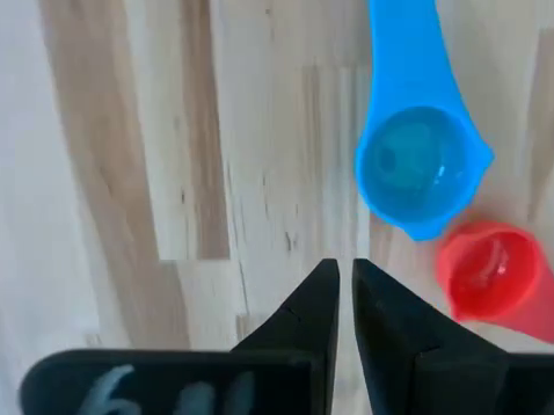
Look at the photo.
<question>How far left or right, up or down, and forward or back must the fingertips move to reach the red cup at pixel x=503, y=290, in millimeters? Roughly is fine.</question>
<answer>Right by 108 mm, then down by 70 mm, then forward by 106 mm.</answer>
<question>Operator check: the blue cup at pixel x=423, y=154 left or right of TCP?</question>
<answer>Right.</answer>
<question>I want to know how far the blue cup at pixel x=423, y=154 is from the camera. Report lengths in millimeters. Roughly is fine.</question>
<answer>Approximately 220 mm.</answer>
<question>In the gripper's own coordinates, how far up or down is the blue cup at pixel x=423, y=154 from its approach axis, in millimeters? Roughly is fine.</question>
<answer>Up by 12 mm.</answer>
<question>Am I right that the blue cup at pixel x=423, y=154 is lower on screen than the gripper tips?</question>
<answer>No.</answer>
